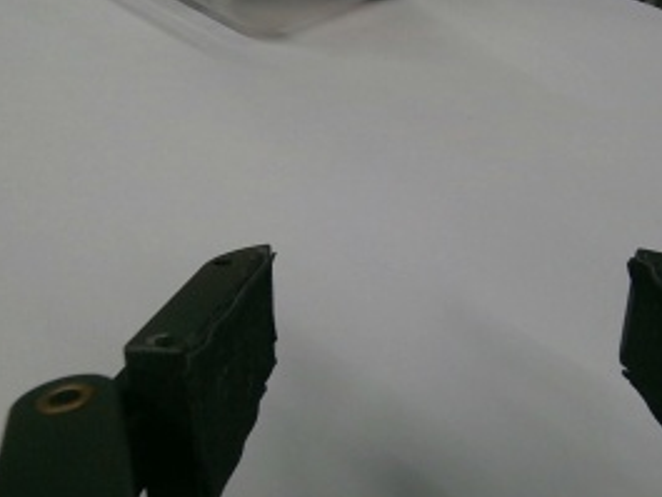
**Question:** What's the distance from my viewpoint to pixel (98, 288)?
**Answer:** It's 171 mm away.

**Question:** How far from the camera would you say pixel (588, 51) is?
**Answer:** Pixel (588, 51) sits about 312 mm away.

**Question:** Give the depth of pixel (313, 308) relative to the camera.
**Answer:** Estimated at 168 mm.

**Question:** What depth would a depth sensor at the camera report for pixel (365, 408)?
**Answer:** Its depth is about 146 mm.

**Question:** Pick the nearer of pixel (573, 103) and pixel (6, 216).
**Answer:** Pixel (6, 216), it seems.

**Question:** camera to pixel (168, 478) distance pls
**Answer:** 72 mm from the camera.

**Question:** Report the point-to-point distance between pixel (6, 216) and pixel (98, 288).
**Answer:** Straight line: 47 mm.

